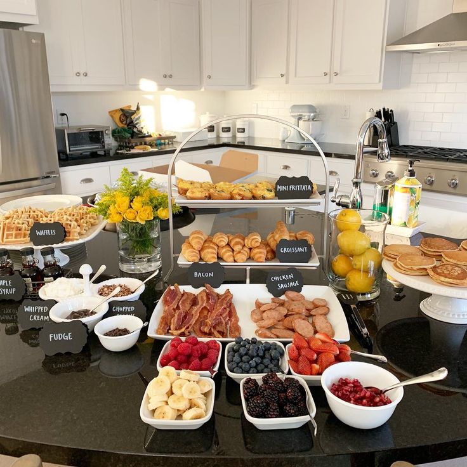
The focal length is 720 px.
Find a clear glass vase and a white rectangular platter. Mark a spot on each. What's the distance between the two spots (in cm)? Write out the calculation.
Clear glass vase: pixel (356, 251), depth: about 149.2 cm
White rectangular platter: pixel (264, 295), depth: about 151.5 cm
Offset across the image: about 21.2 cm
Depth offset = 151.5 - 149.2 = 2.3 cm
Total distance = sqrt(offset across the image^2 + depth offset^2) = sqrt(21.2^2 + 2.3^2) = 21.3 cm
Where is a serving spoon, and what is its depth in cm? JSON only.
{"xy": [412, 381], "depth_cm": 115.8}
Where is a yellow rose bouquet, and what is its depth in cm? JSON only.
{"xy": [134, 212], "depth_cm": 156.5}
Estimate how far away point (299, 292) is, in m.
1.510
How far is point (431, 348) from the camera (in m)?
1.343
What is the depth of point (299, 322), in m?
1.353
